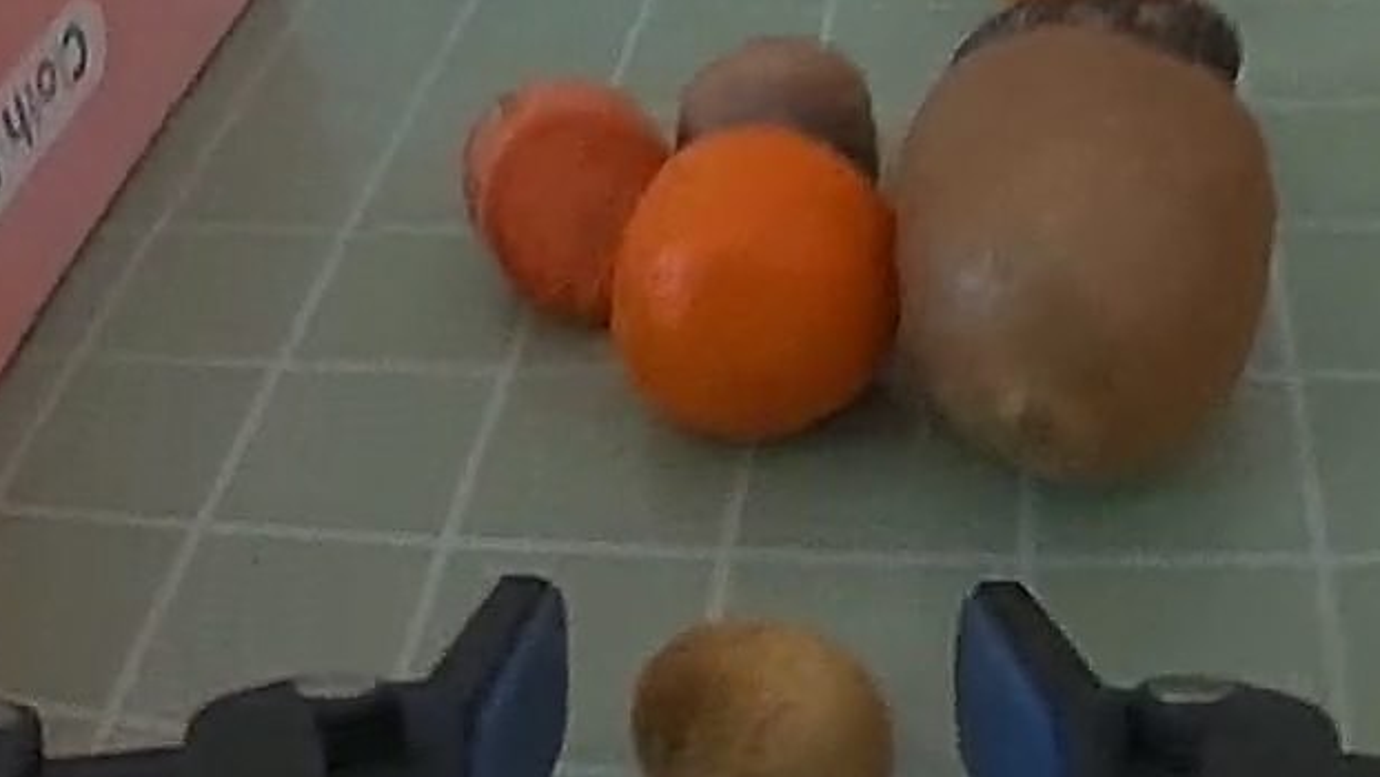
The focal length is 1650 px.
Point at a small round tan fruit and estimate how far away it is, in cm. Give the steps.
Pixel: (762, 742)
Edge pixels: (631, 747), (895, 747)
Apparent size = 895 - 631 = 264 px
Physical size ~ 2.5 cm
Distance = focal length * physical size / apparent size = 1650 * 2.5 / 264 = 15.6 cm
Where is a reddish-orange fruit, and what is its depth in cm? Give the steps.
Pixel: (555, 187)
Edge pixels: (513, 293), (592, 84)
Apparent size = sqrt((592 - 513)**2 + (293 - 84)**2) = 223 px
Physical size ~ 3.1 cm
Distance = focal length * physical size / apparent size = 1650 * 3.1 / 223 = 22.9 cm
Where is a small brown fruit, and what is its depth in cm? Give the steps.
Pixel: (779, 98)
Edge pixels: (685, 82), (872, 112)
Apparent size = sqrt((872 - 685)**2 + (112 - 82)**2) = 189 px
Physical size ~ 2.7 cm
Distance = focal length * physical size / apparent size = 1650 * 2.7 / 189 = 23.6 cm
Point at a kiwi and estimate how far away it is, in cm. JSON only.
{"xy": [1079, 249], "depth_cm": 17.7}
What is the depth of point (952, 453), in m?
0.207
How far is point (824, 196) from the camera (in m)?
0.199
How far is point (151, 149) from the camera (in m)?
0.287
